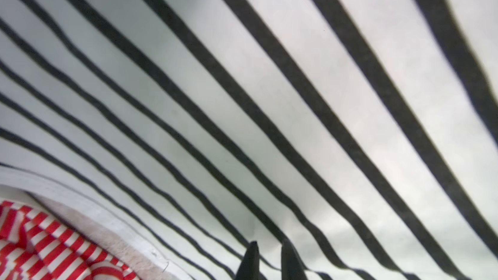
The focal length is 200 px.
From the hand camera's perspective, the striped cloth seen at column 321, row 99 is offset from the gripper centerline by 3 inches up.
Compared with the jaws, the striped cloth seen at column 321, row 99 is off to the right.
